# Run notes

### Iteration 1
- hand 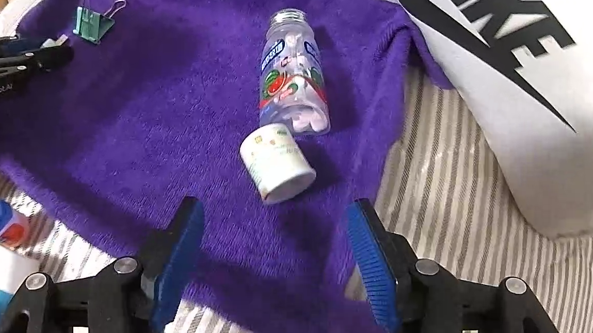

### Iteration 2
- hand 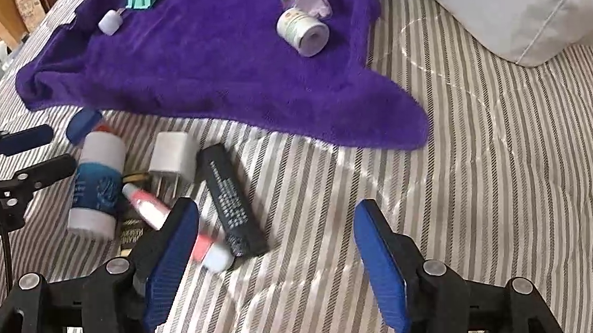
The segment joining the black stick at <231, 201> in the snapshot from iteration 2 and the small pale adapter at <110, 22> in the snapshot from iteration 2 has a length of 25.7 cm.
